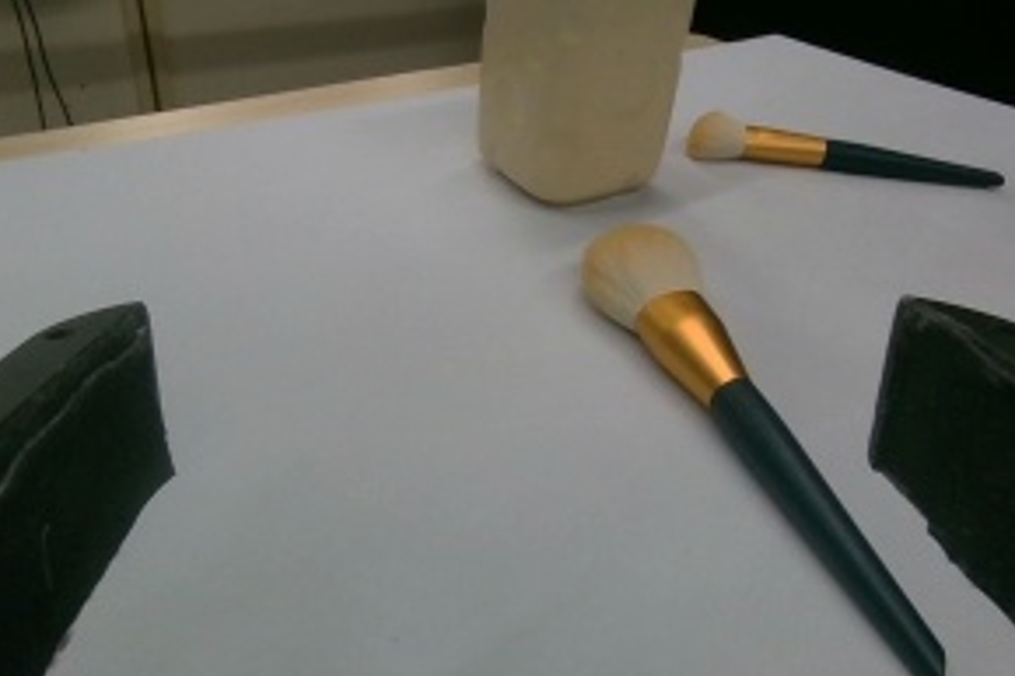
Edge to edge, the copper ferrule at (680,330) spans 2.7 centimeters.
